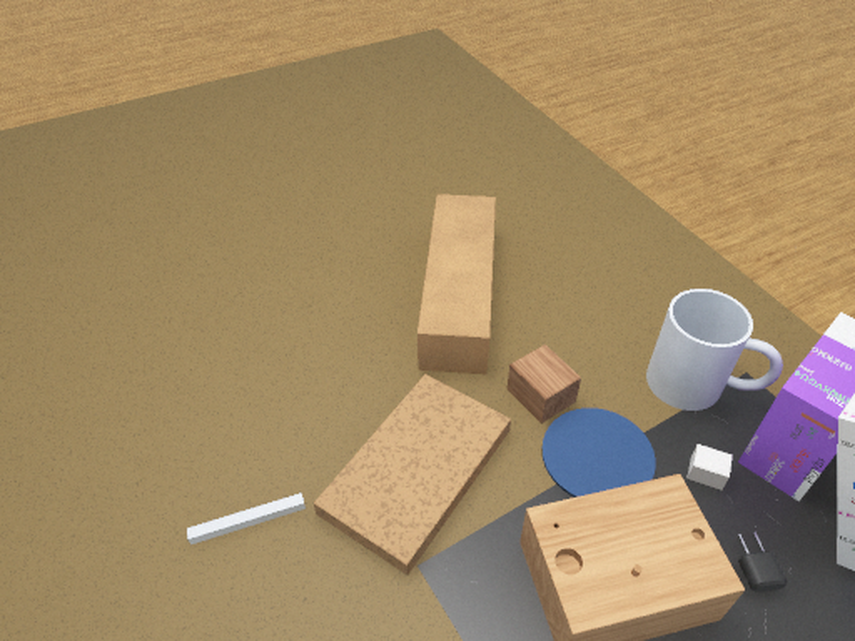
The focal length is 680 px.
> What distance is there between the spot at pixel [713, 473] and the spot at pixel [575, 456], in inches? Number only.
4.5
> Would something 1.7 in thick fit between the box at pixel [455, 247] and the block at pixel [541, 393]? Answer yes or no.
no
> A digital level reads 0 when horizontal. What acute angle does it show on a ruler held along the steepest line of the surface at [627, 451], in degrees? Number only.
0
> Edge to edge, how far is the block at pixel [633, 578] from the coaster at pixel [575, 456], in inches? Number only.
0.5
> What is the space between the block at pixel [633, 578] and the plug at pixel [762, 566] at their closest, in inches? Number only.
1.2
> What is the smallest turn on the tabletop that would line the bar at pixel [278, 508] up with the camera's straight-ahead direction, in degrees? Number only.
71
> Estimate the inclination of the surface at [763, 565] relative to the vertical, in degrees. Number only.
90
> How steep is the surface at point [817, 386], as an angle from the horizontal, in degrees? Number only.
0
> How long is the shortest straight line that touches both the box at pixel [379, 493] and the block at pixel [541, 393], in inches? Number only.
1.1
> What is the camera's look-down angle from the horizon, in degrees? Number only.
47
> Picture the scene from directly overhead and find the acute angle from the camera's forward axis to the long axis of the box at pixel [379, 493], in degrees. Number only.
35
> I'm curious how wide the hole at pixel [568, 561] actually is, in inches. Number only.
0.8
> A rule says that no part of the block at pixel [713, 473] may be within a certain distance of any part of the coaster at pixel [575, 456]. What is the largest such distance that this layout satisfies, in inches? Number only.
1.1
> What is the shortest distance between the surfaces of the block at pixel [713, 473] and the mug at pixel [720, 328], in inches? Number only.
2.1
